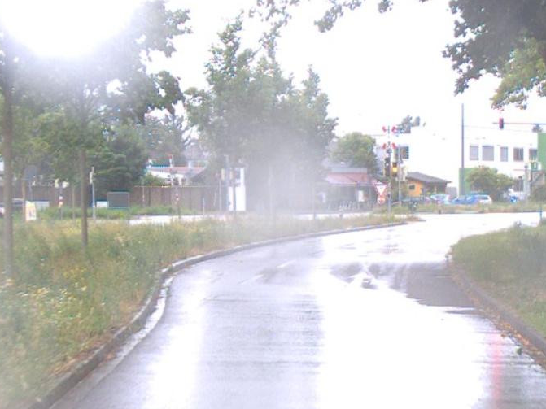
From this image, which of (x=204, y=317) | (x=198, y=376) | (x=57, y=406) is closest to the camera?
(x=57, y=406)

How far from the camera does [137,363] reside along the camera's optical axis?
1207cm

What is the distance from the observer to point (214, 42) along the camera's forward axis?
42597 mm

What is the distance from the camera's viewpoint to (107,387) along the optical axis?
1052cm

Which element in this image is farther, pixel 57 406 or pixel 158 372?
pixel 158 372

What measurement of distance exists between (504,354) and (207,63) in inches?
1226

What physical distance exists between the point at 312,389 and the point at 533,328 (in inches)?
204

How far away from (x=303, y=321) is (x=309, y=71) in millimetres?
41466

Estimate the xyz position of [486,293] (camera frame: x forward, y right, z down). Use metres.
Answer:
(21.02, 3.41, 1.35)

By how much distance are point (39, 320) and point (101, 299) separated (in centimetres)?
454

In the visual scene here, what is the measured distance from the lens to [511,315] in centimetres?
1719

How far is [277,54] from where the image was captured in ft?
163

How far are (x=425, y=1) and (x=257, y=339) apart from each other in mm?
10130

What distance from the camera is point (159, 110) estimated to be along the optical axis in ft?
78.1

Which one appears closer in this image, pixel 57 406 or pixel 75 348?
pixel 57 406

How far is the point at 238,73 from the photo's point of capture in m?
43.0

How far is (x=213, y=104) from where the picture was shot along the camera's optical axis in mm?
43596

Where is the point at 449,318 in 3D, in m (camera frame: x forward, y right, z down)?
(17.25, 2.32, 1.42)

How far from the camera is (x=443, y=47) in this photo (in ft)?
81.1

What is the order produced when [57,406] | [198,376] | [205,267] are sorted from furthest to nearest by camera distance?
1. [205,267]
2. [198,376]
3. [57,406]

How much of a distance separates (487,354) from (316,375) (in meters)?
2.48

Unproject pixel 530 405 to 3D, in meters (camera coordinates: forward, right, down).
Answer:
(9.93, 1.94, 1.45)
